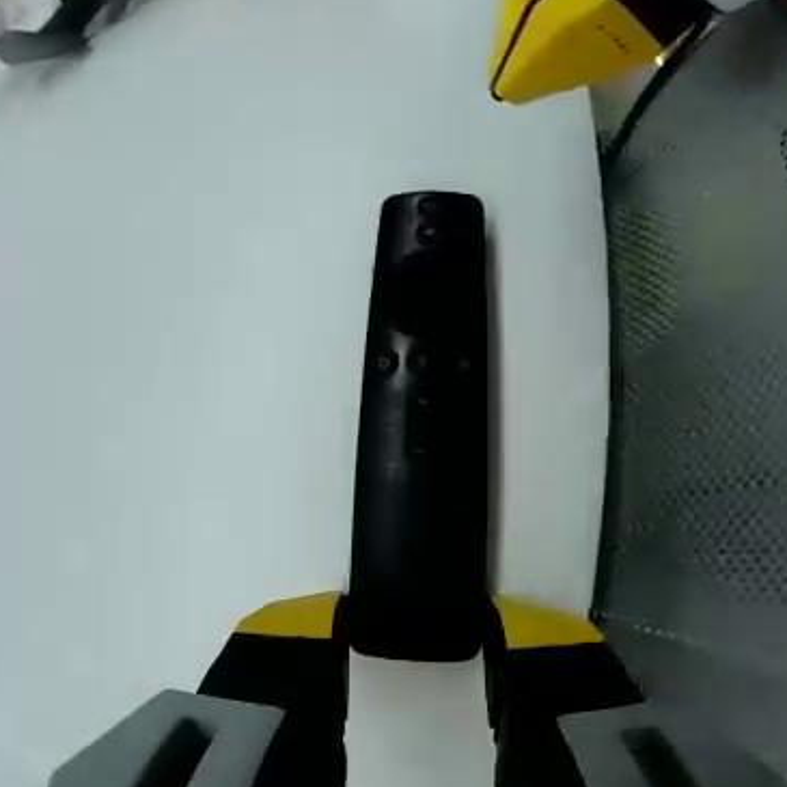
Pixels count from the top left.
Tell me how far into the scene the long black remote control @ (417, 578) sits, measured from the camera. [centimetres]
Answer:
10.7 centimetres.
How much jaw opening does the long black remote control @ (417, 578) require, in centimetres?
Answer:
3.4 centimetres.
